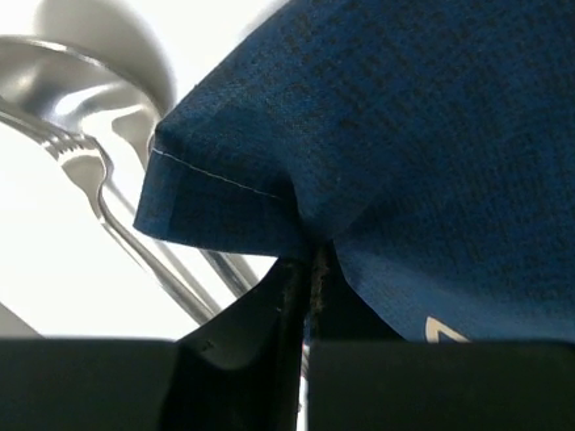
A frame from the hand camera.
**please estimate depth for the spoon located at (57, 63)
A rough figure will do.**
approx. 14 cm

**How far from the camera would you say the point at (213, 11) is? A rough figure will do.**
approx. 13 cm

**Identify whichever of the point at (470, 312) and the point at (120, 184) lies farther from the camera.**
the point at (120, 184)

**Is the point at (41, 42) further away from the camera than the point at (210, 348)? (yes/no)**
yes

